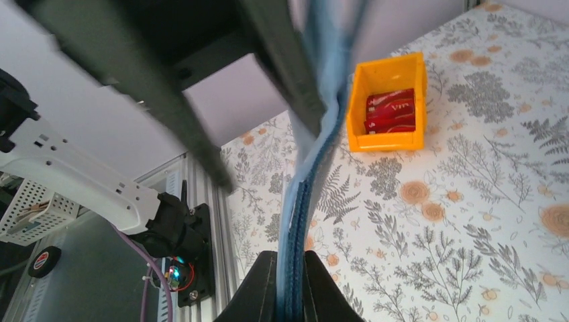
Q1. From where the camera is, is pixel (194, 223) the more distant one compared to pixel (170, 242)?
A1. yes

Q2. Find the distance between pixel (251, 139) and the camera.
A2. roughly 69.4 centimetres

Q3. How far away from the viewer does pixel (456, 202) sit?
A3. roughly 40.6 centimetres

